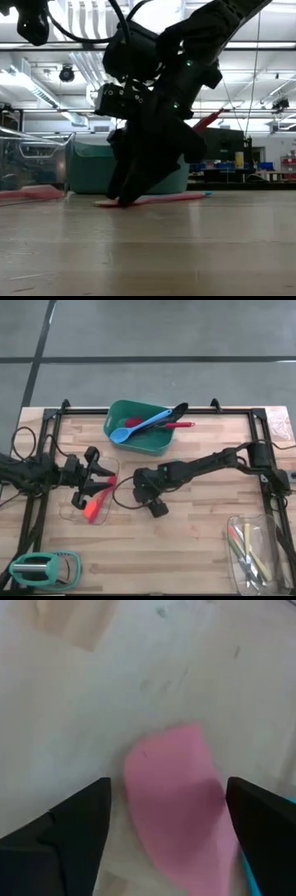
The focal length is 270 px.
Q1. Alignment to the pink spatula blade at pixel [172, 806], two components please: lateral and vertical. [mm]
A1. left: 2 millimetres, down: 5 millimetres

